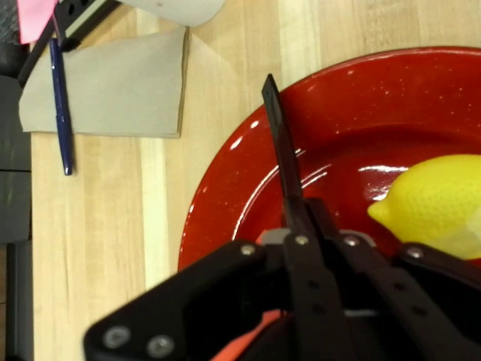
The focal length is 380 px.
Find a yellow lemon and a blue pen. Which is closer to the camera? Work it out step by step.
Yellow lemon: at (462, 205), depth ≈ 14.8 cm
Blue pen: at (65, 131), depth ≈ 36.2 cm
Comparison: 14.8 < 36.2
Answer: yellow lemon
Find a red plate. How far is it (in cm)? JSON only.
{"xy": [401, 107], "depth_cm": 18.4}
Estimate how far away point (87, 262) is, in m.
0.344
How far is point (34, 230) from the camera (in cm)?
40.0
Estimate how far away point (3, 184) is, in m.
2.144
